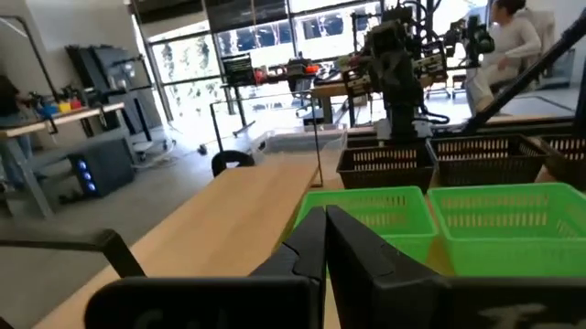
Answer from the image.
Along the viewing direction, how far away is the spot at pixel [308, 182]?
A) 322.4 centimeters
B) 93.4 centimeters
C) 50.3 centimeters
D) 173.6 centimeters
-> C
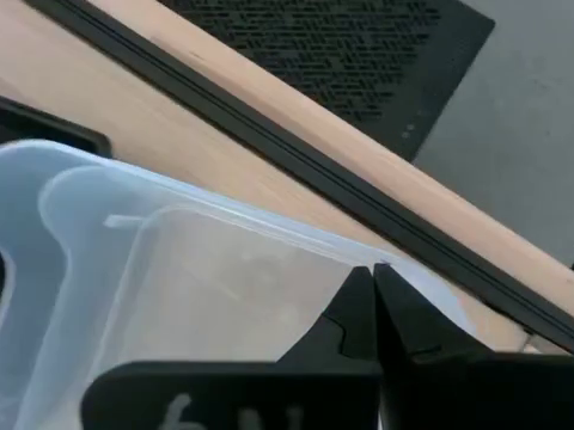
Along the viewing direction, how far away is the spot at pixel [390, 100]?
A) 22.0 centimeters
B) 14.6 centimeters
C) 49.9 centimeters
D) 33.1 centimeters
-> C
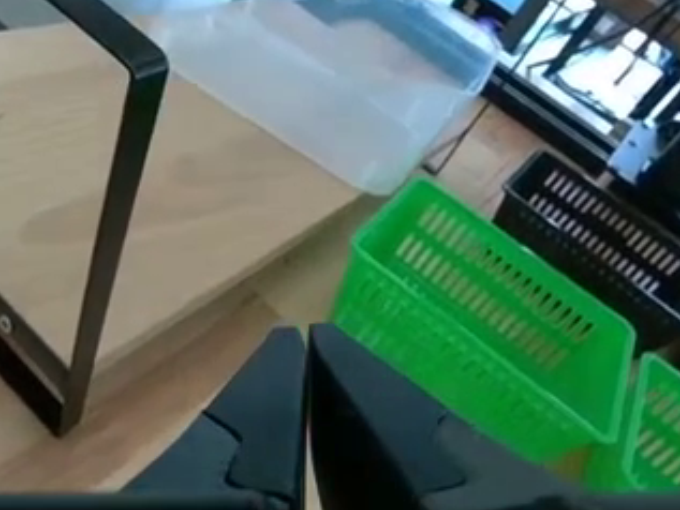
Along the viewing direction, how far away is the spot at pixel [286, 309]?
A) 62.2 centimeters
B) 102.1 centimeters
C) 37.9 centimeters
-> C
